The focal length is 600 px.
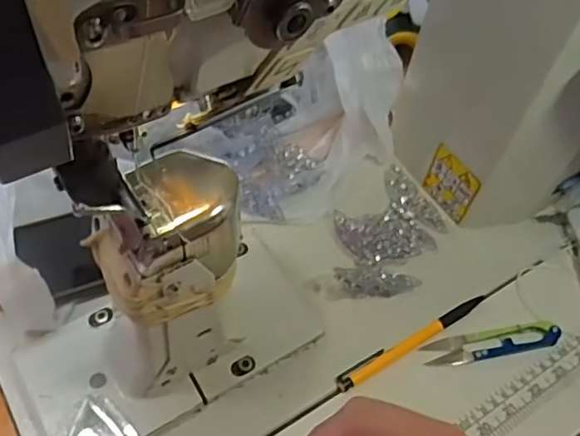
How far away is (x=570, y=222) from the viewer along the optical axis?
1.675 ft

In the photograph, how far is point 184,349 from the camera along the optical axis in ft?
1.37

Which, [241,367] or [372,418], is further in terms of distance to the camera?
[241,367]

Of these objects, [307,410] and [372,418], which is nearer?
[372,418]

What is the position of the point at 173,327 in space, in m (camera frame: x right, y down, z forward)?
(-0.082, 0.077, 0.420)

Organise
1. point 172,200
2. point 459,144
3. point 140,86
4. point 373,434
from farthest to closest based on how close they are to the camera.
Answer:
point 459,144 > point 172,200 > point 373,434 > point 140,86

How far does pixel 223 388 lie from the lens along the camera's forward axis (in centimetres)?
41.9

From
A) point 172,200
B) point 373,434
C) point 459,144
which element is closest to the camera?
point 373,434

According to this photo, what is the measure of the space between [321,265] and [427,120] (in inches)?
5.79

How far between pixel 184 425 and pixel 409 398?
0.15 meters

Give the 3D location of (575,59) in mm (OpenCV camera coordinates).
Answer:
(175, -97, 367)

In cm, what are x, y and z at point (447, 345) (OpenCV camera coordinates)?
(11.8, 9.5, 44.8)

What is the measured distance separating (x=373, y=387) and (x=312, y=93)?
0.27 metres

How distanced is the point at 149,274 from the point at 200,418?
0.16m

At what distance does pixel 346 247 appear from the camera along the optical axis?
490 millimetres

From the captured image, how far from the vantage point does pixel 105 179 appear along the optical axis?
0.839ft

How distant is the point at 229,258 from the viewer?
1.097 ft

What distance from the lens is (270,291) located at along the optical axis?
46.6cm

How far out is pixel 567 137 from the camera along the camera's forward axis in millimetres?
448

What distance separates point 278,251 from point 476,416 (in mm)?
190

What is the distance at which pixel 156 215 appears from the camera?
0.946 feet

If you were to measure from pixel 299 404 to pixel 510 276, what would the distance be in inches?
8.17

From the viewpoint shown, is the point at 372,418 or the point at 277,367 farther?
the point at 277,367
